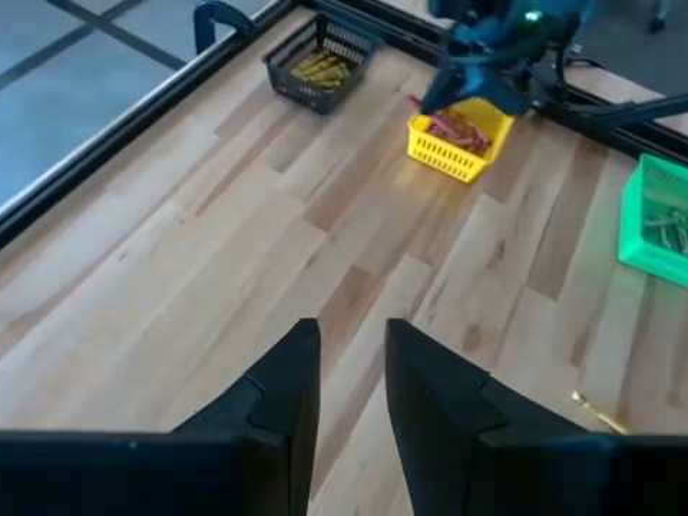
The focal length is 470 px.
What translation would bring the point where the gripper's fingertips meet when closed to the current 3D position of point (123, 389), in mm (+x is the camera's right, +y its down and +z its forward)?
(-207, 102, 306)

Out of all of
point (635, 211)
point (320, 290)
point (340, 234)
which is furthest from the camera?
point (635, 211)

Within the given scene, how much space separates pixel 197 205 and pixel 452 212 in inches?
12.25

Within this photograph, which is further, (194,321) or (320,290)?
(320,290)

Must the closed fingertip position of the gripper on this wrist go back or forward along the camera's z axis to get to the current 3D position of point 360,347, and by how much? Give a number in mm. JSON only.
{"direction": "forward", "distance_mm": 366}

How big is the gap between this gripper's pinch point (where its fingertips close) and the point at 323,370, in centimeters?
35.9

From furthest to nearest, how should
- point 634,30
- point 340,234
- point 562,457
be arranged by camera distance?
point 634,30 → point 340,234 → point 562,457

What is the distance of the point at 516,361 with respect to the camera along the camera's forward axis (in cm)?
49.5

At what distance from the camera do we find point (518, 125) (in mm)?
698

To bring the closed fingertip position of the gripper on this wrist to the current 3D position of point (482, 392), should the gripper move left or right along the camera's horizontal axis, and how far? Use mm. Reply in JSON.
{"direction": "right", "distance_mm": 18}

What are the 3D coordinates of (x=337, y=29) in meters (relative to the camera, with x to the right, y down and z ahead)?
(-0.010, -0.340, 0.691)

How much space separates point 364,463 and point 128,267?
1.017 ft

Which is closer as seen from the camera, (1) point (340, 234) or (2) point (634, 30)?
(1) point (340, 234)

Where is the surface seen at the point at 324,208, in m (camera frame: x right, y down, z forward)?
(-0.024, -0.060, 0.561)

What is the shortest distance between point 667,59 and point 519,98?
2.682m

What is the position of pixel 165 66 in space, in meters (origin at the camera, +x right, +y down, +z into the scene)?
(-0.752, -0.806, 1.906)

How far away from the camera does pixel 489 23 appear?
1.403 ft

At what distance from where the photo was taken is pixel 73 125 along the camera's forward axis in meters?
1.662

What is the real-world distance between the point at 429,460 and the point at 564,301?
525mm

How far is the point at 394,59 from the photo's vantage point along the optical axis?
2.414 ft

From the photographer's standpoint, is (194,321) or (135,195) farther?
(135,195)

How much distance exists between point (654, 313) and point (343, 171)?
403 millimetres

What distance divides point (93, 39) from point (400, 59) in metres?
1.790

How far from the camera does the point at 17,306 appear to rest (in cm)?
43.7

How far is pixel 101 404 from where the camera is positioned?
1.328ft

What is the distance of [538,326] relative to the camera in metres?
0.523

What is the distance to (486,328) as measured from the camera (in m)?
0.510
